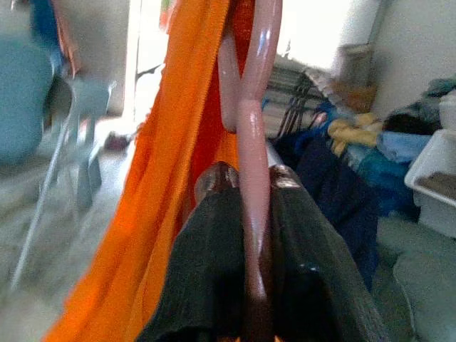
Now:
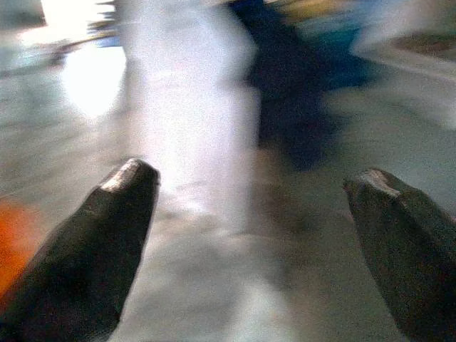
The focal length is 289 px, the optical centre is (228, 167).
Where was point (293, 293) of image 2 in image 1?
out of view
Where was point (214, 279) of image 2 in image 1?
out of view
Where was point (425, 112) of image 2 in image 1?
out of view
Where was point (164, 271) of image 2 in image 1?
out of view
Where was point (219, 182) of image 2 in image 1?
hidden
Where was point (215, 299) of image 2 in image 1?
out of view
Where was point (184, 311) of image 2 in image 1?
out of view
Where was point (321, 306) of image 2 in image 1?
out of view
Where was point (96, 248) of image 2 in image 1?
on the gripper
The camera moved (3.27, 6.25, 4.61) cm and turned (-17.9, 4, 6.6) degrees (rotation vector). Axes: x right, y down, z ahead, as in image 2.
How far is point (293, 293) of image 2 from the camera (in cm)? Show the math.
Match in image 1: out of view, so can't triangulate
Depth by eye: about 92.1 cm
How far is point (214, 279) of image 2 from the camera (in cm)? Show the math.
Match in image 1: out of view, so can't triangulate
Depth by eye: about 93.1 cm
